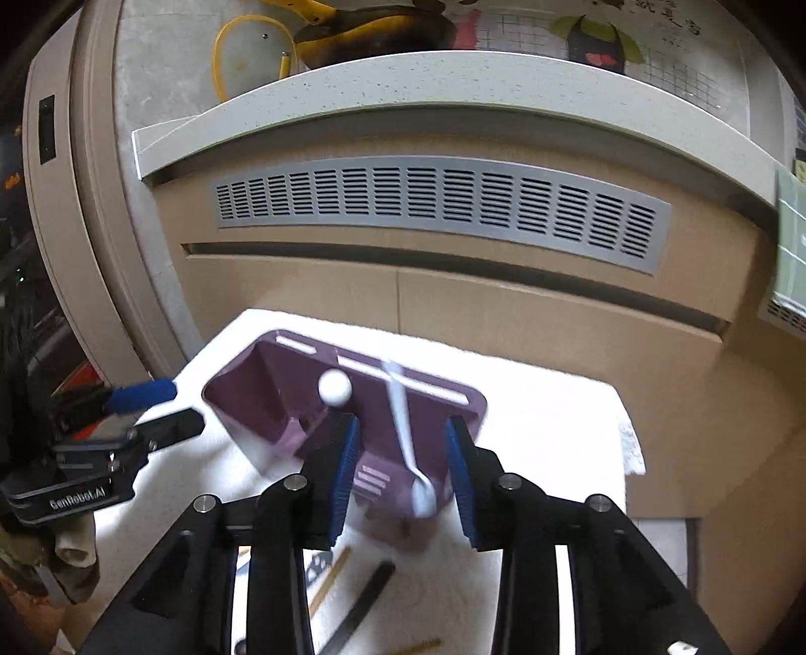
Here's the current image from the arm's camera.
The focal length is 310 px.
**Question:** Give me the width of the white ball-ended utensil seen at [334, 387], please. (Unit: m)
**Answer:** I'd put it at 0.020m.

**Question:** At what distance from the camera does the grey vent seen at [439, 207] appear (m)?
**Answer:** Somewhere near 0.290m.

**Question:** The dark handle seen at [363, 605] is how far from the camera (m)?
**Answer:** 0.162m, roughly.

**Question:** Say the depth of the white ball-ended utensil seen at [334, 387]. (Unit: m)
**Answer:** The white ball-ended utensil seen at [334, 387] sits about 0.183m away.

